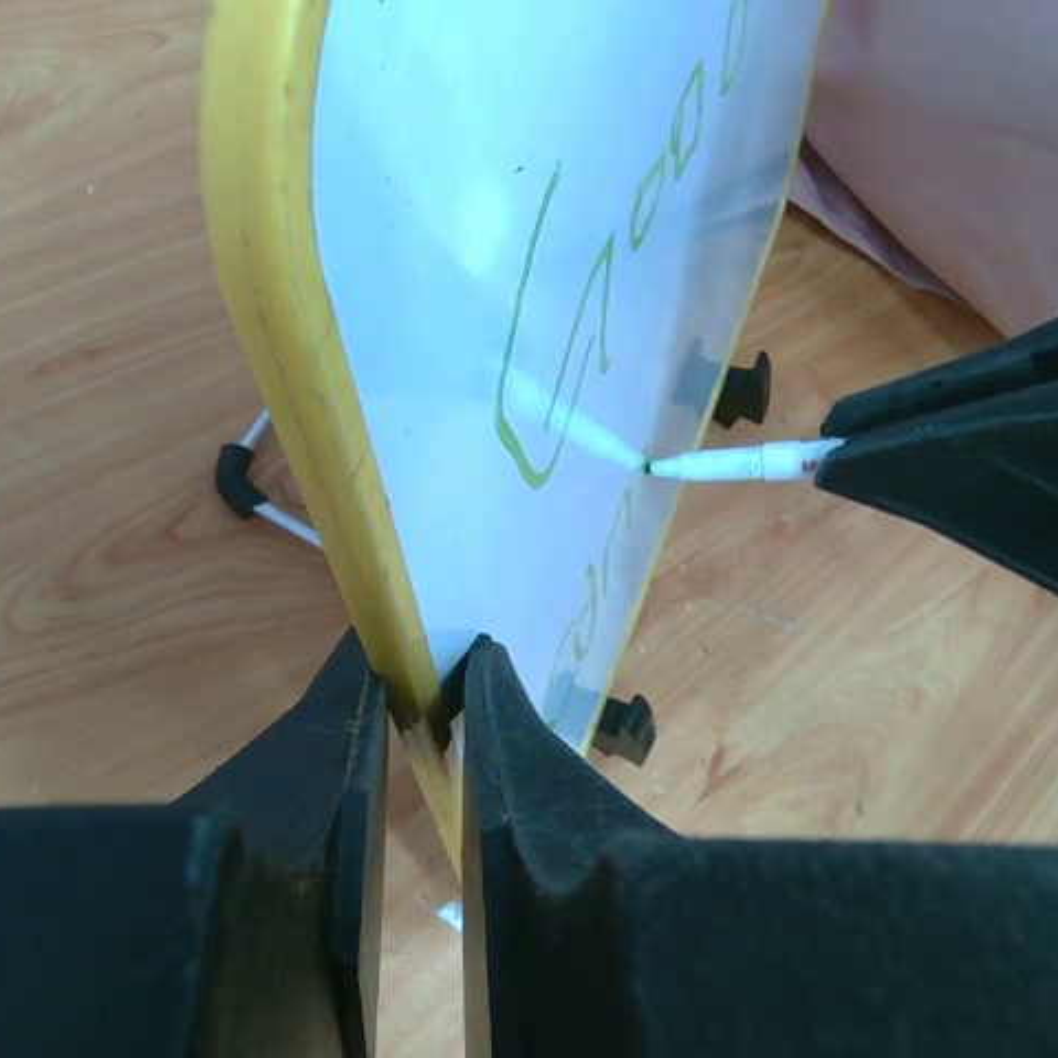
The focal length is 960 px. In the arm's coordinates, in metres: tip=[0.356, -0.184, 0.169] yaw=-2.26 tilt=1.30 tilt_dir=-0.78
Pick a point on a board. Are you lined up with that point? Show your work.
Board: at (499, 166)
Going straight down, the gripper lands at: (424, 657)
Gap right in the picture ≈ -0.015 m (measured in the arm's xy plane; from this camera angle, the point appears right of the landing spot)
Gap up in the picture ≈ 0.034 m
Picture right, in the arm's axes = (cos(yaw), sin(yaw)) = (cos(-2.26), sin(-2.26)) = (-0.636, -0.772)
Picture up, in the arm's axes = (-sin(yaw), cos(yaw)) = (0.772, -0.636)
Move = gap right × picture right + gap up × picture up = -0.015 × (-0.636, -0.772) + 0.034 × (0.772, -0.636) = (0.036, -0.010) m
Target = tip + move = (0.356, -0.184) + (0.036, -0.010) = (0.392, -0.194) m
Distance to move = √(0.036² + (-0.010)²) = 0.037 m
Lined up (within 0.02 m)? 0.037 ≥ 0.02, so no
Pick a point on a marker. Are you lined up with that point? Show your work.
Marker: at (779, 461)
Going straight down, the gripper lands at: (424, 657)
Gap right in the picture ≈ 0.104 m
Gap up in the picture ≈ 0.072 m
Picture right, in the arm's axes = (cos(yaw), sin(yaw)) = (cos(-2.26), sin(-2.26)) = (-0.636, -0.772)
Picture up, in the arm's axes = (-sin(yaw), cos(yaw)) = (0.772, -0.636)
Move = gap right × picture right + gap up × picture up = 0.104 × (-0.636, -0.772) + 0.072 × (0.772, -0.636) = (-0.011, -0.126) m
Target = tip + move = (0.356, -0.184) + (-0.011, -0.126) = (0.345, -0.310) m
Distance to move = √((-0.011)² + (-0.126)²) = 0.126 m
Lined up (within 0.02 m)? 0.126 ≥ 0.02, so no
